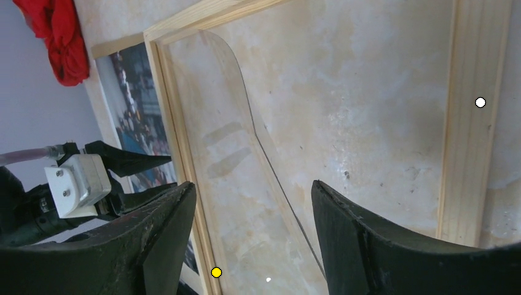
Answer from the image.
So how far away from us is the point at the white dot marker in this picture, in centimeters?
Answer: Approx. 13.1 cm.
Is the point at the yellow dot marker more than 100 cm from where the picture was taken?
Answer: No.
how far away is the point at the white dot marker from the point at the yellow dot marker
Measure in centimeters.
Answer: Approx. 41.9 cm.
